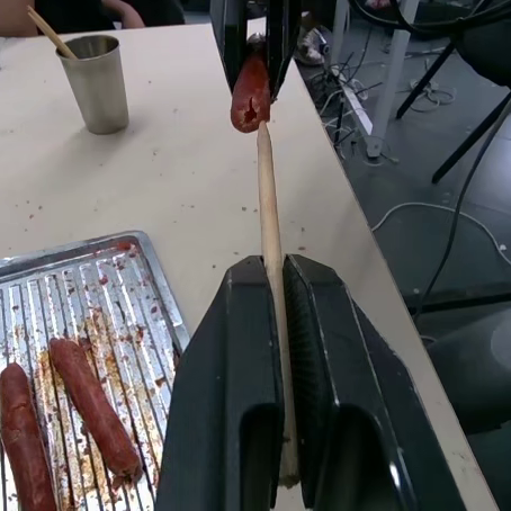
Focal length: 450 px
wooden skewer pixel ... (268, 220)
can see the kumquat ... No
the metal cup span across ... 0.054 m
